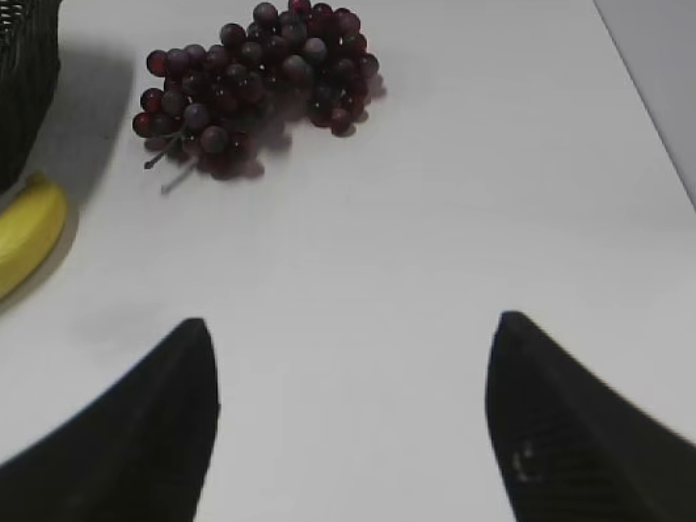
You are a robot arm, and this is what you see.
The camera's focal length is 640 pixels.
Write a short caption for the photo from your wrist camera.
A bunch of dark red grapes and part of a banana lie on a white surface in front of an open gripper.

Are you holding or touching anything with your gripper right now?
No, the gripper's fingers are apart with nothing between them.

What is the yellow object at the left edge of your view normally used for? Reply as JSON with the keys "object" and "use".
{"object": "banana", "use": "eating as a fruit"}

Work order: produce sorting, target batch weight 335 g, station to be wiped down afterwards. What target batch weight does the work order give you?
The work order gives a target batch weight of 335 g.

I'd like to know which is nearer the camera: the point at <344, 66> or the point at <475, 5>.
In the comparison between the point at <344, 66> and the point at <475, 5>, the closer to the camera is the point at <344, 66>.

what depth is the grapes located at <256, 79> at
Measured from the camera, the grapes located at <256, 79> is 383 mm away.

